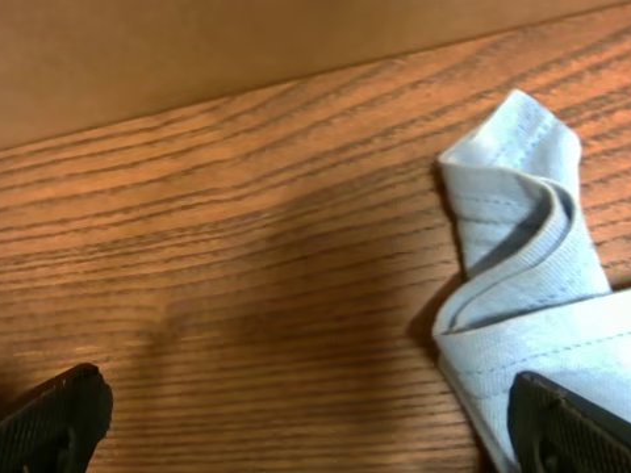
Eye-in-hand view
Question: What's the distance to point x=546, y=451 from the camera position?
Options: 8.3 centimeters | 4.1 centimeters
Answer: 8.3 centimeters

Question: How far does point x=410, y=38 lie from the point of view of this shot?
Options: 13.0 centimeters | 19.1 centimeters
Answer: 13.0 centimeters

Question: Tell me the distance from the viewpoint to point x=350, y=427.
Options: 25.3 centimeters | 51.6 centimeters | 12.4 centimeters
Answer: 12.4 centimeters

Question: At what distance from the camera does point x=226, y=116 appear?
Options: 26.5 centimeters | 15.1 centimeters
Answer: 15.1 centimeters

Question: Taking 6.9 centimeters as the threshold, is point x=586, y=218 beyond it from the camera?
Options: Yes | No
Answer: Yes

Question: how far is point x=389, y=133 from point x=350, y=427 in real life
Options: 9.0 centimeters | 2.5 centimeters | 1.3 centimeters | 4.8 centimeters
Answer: 9.0 centimeters

